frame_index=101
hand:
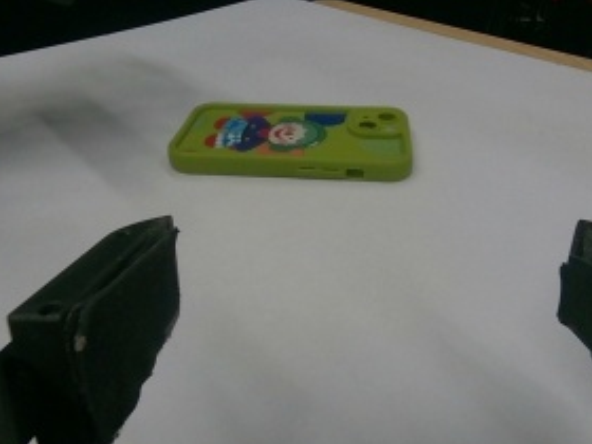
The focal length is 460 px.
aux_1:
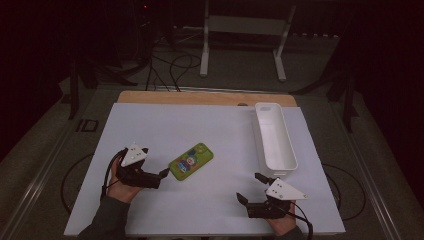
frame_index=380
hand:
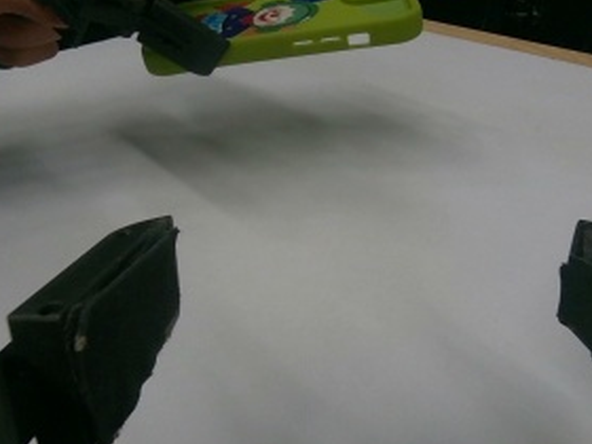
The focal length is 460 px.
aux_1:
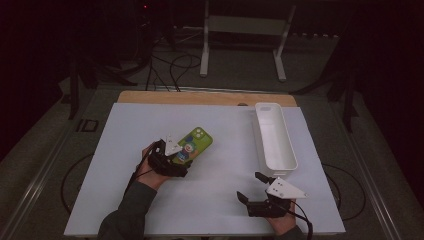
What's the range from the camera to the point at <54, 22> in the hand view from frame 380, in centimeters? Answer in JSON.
{"estimate_cm": 24}
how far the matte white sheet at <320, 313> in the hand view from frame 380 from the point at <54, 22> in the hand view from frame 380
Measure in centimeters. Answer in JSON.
{"estimate_cm": 20}
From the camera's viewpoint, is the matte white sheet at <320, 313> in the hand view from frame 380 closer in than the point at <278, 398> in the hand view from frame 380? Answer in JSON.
{"estimate": false}
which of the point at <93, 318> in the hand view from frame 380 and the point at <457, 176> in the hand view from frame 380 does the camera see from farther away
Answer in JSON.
{"estimate": "point at <457, 176> in the hand view from frame 380"}
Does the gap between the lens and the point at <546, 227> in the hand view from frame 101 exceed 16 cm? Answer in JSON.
{"estimate": true}
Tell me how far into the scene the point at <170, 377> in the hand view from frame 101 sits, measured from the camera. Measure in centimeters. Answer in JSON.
{"estimate_cm": 18}
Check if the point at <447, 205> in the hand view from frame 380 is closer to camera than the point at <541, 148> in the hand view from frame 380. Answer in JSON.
{"estimate": true}
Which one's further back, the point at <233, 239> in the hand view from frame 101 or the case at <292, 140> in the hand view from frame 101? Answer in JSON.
{"estimate": "case at <292, 140> in the hand view from frame 101"}
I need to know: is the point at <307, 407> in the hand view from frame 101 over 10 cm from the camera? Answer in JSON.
{"estimate": true}
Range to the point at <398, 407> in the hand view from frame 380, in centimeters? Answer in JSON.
{"estimate_cm": 16}
